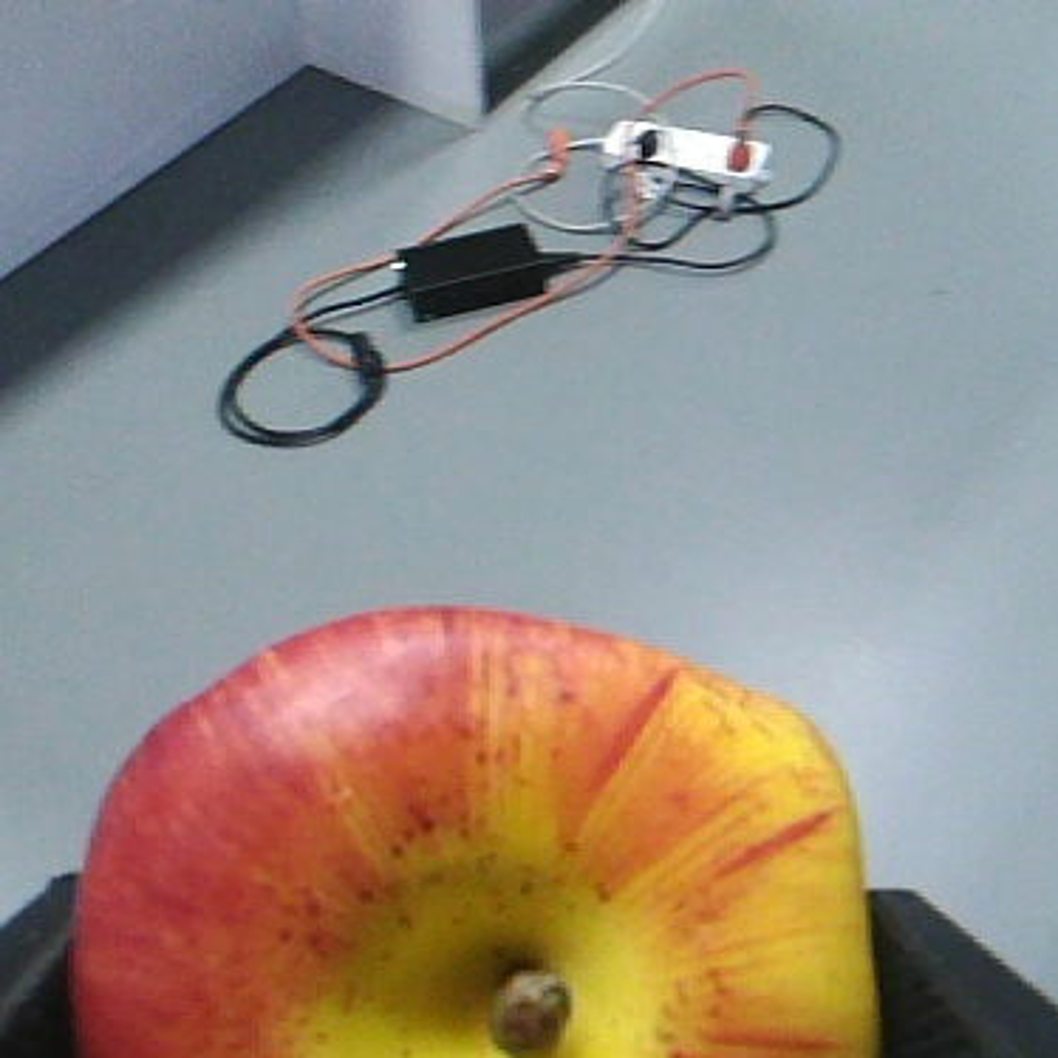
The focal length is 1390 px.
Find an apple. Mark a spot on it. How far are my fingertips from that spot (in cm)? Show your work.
Where the fingertips would meet: pixel (495, 984), depth ~ 12.0 cm
Apple: pixel (476, 991), depth ~ 10.3 cm
Forward = object depth - fingertip depth = 10.3 - 12.0 = -1.7 cm
Right of the fingertips ~ -0.1 cm
Down from the fingertips ~ -0.4 cm
Distance = sqrt(forward**2 + right**2 + down**2) = sqrt((-1.7)**2 + (-0.1)**2 + (-0.4)**2) = 1.7 cm
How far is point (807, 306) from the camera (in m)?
1.732
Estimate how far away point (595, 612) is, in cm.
130.0
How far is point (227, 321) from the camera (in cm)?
174.4
